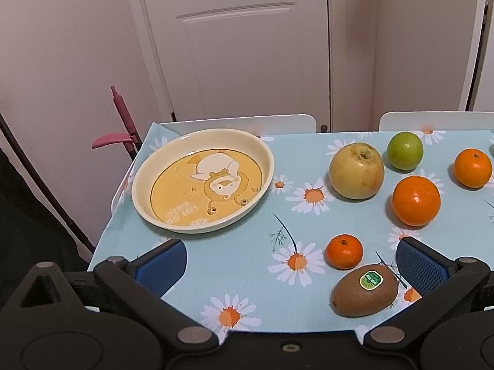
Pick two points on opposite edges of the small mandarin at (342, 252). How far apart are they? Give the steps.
Actual span ≈ 4.1 cm
Edges: (324, 252), (363, 252)
Span in the image = 363 − 324 = 39 px
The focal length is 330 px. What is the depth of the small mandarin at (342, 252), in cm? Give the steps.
Depth = focal length × actual span ÷ span in the image = 330 × 4.1 ÷ 39 = 34.7 cm
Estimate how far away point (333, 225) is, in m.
0.39
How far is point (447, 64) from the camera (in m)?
0.60
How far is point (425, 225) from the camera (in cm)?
37.5
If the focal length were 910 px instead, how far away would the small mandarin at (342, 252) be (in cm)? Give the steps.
Depth = focal length × actual span ÷ span in the image = 910 × 4.1 ÷ 39 = 95.7 cm
